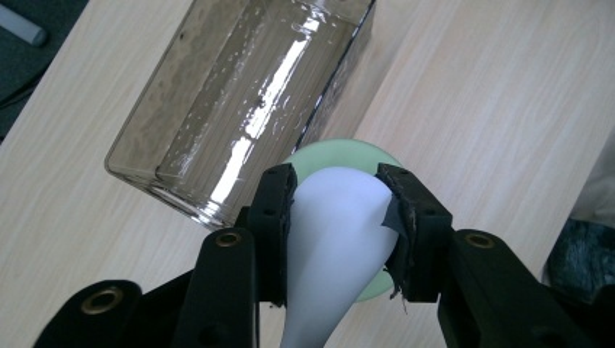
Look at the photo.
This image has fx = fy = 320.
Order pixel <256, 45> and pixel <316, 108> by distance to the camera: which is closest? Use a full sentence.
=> Measured from the camera, the closer of pixel <256, 45> and pixel <316, 108> is pixel <316, 108>.
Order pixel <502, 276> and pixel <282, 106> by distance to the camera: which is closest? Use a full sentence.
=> Measured from the camera, the closer of pixel <502, 276> and pixel <282, 106> is pixel <502, 276>.
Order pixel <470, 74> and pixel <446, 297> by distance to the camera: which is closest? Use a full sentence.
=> Measured from the camera, the closer of pixel <470, 74> and pixel <446, 297> is pixel <446, 297>.
